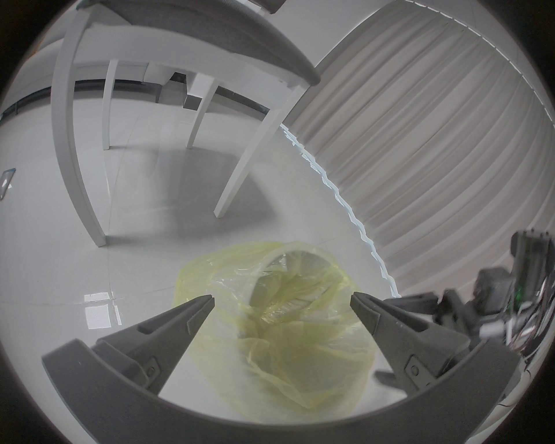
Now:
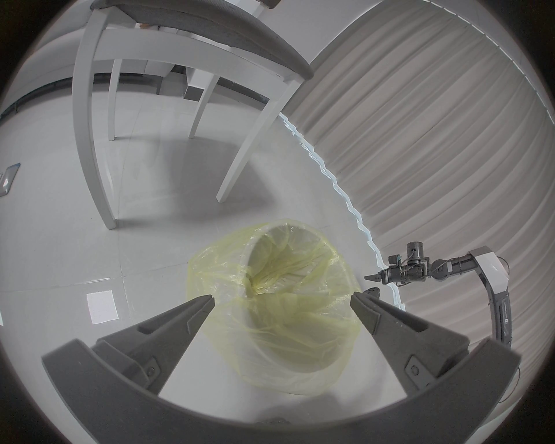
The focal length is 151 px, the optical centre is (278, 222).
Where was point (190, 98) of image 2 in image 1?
[189, 107]
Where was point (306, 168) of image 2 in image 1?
[307, 179]
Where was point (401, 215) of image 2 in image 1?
[404, 225]
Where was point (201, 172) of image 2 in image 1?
[199, 184]
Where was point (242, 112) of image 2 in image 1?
[242, 122]
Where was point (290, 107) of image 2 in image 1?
[291, 117]
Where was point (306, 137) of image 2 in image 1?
[307, 147]
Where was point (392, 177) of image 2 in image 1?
[395, 186]
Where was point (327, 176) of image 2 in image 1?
[329, 187]
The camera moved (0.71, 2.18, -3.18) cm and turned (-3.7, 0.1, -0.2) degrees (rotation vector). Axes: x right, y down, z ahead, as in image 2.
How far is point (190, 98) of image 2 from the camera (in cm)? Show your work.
Match in image 1: (189, 107)
Lens distortion: too large to triangulate
Depth by eye ≈ 71.1 cm
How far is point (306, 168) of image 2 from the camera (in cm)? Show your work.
Match in image 1: (307, 179)
Lens distortion: small
With the camera's turn undone = (307, 179) rotated by (3.7, -0.1, 0.2) degrees = (307, 168)
Disparity in x = 307 - 306 = 1 px, too small to triangulate
Depth by eye ≈ 116.2 cm
